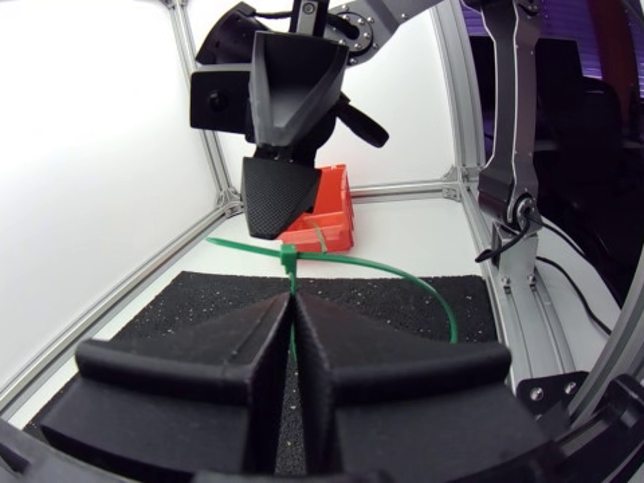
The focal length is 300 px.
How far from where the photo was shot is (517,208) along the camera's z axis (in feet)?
1.072

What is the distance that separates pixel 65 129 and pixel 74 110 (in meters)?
0.050

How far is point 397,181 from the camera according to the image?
79.1 cm

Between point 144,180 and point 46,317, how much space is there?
16.32 inches

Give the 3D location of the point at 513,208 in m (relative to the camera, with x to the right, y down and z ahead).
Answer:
(0.243, -0.036, 0.329)

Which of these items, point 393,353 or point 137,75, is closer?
point 393,353

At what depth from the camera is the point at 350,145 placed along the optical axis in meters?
0.777

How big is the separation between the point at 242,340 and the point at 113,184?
699mm

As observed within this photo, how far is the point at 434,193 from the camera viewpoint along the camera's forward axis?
74.6cm

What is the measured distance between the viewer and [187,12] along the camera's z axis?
669mm

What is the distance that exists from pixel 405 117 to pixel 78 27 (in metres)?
0.838

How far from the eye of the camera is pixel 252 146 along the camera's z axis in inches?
33.54

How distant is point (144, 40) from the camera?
0.587 metres

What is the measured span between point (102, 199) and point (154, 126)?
25.7 centimetres

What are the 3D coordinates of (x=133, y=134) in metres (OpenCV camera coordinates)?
(-0.459, -0.258, 0.609)

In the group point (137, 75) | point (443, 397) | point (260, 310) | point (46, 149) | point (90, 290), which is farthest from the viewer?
point (137, 75)

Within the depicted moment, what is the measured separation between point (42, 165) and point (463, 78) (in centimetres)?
92.3

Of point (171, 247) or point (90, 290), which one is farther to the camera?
point (171, 247)

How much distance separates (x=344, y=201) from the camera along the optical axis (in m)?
0.553

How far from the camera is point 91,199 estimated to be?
0.512 meters

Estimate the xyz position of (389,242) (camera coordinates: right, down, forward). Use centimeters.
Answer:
(13.6, 0.2, 60.1)

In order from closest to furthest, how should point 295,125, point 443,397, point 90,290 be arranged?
point 443,397, point 295,125, point 90,290
